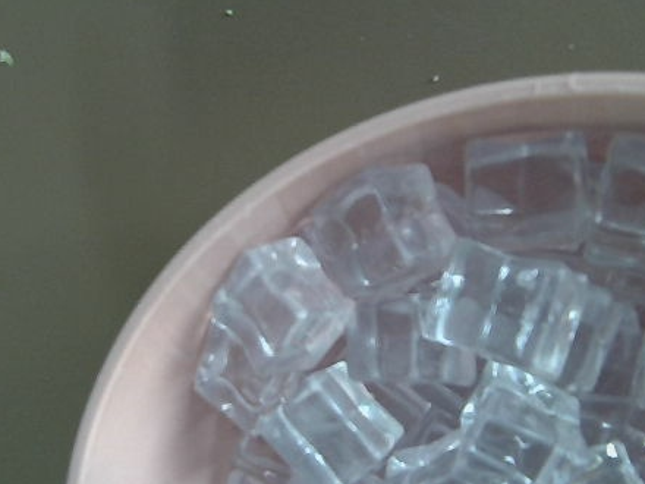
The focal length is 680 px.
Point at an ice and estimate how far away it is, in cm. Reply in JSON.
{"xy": [381, 236], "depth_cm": 14.8}
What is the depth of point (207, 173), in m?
0.230
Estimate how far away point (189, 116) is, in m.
0.229
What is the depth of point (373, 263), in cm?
15.0
